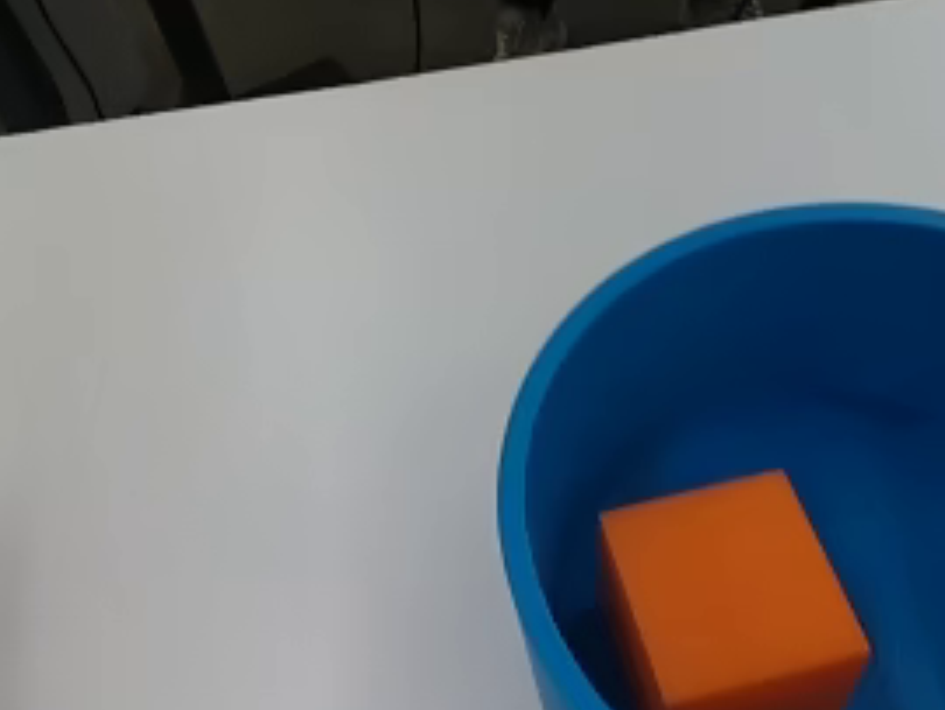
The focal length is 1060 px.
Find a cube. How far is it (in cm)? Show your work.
Position in the image: (733, 603)
Edges: (626, 646), (839, 588)
Apparent size = √((839 − 626)² + (646 − 588)²) = 221 px
Real size ≈ 5.5 cm
Depth = focal length × real size ÷ apparent size = 1060 × 5.5 ÷ 221 = 26.4 cm
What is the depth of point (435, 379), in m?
0.397
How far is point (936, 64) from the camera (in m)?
0.468
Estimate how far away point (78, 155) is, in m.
0.504
